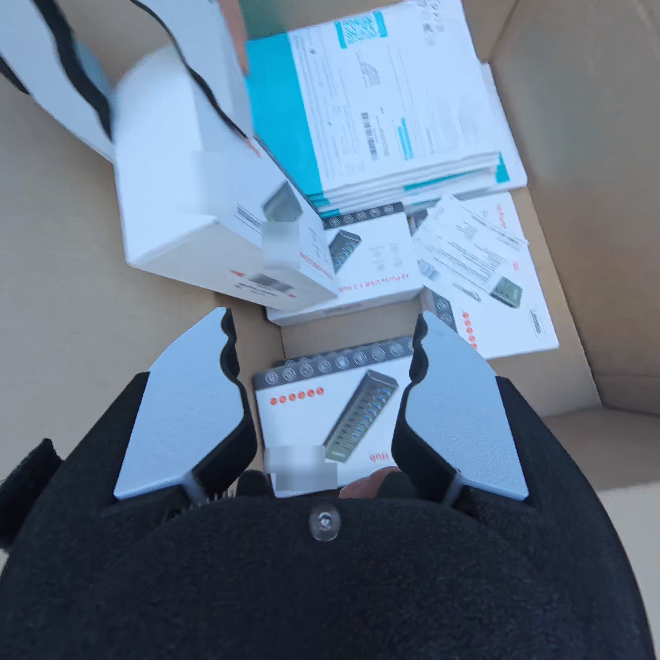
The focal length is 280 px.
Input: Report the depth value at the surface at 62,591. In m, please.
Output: 0.043 m.
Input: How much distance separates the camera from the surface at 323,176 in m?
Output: 0.276 m.
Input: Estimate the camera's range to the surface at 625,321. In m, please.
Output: 0.273 m.
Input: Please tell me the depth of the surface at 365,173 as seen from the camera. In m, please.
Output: 0.275 m.
